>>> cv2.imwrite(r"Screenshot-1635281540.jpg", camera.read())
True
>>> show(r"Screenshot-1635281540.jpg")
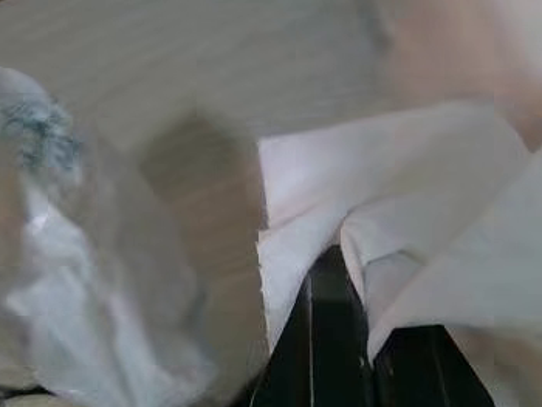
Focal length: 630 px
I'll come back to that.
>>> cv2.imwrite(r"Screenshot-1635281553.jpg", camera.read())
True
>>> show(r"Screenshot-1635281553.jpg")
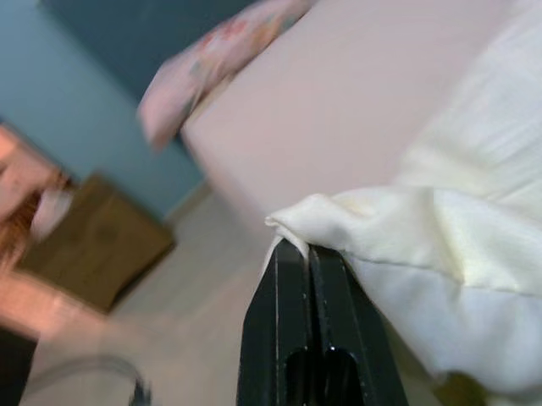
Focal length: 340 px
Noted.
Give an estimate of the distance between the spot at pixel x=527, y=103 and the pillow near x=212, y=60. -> My estimate is 81.5 centimeters.
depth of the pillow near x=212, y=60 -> The pillow near x=212, y=60 sits about 92.7 centimeters away.
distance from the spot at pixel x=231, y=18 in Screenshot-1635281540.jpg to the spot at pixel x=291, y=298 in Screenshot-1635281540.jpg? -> It comes to 85.8 centimeters.
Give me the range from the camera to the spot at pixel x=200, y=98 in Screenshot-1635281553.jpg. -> Depth: 91.7 centimeters.
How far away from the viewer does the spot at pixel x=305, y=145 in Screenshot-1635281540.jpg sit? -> Around 12.8 centimeters.
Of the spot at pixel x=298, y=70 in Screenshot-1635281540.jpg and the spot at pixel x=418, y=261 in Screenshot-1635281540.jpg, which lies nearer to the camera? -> The spot at pixel x=418, y=261 in Screenshot-1635281540.jpg, it seems.
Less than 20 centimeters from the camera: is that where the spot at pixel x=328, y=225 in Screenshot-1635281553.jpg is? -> Yes
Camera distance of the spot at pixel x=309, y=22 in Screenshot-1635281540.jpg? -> About 85.0 centimeters from the camera.
